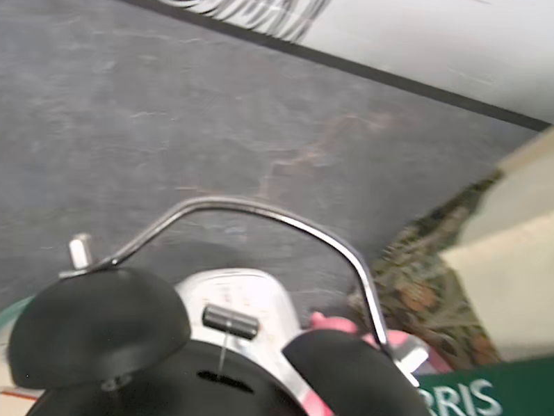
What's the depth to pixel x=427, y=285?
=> about 34.9 cm
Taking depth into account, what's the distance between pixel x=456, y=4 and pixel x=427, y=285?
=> about 32.0 cm
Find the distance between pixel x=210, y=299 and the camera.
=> about 29.6 cm
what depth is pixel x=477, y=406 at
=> about 30.9 cm
